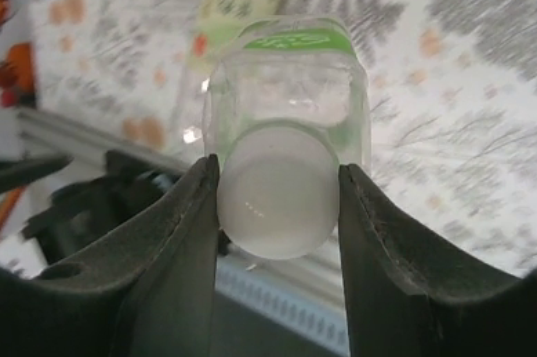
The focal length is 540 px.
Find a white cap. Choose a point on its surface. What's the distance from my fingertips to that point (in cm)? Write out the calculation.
Where the fingertips would meet: at (280, 171), depth ≈ 14.9 cm
White cap: at (279, 185), depth ≈ 14.0 cm
Ahead = object depth - fingertip depth = 14.0 - 14.9 = -0.9 cm
Right of the fingertips ≈ 0.0 cm
Down from the fingertips ≈ 0.2 cm
Total distance = √(ahead² + right² + down²) = √((-0.9)² + 0.0² + 0.2²) = 0.9 cm
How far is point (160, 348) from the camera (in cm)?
7.4
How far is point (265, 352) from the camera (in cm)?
56.7
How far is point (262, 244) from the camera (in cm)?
14.3
